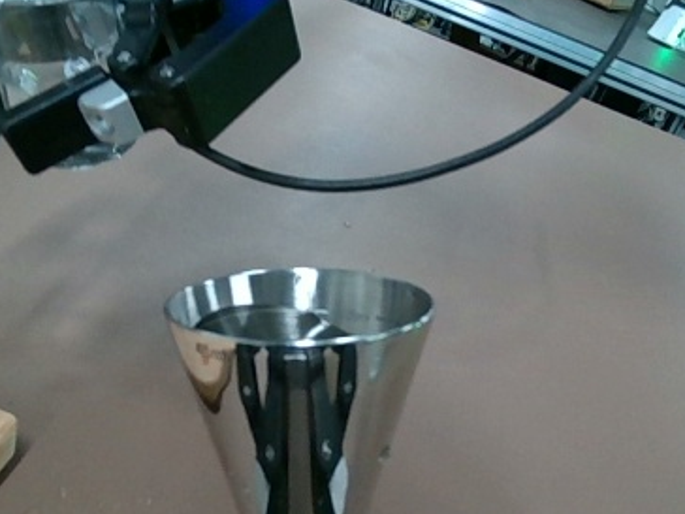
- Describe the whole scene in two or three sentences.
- A shiny, tapered metal cup stands open on a plain brownish surface. Above it to the left is a black mechanical gripper holding something clear, with a black cable curving away to the upper right. A metal rail and some equipment are visible in the top right corner.
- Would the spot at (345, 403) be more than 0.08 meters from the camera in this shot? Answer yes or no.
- Yes.
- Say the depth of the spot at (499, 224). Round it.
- 0.61 meters.
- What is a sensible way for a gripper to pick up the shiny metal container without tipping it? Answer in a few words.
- Grip both sides evenly, keep upright
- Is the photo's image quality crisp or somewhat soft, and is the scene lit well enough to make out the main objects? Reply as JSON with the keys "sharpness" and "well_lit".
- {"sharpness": "somewhat soft", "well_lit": true}
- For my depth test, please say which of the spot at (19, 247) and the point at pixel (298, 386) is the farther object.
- The spot at (19, 247).
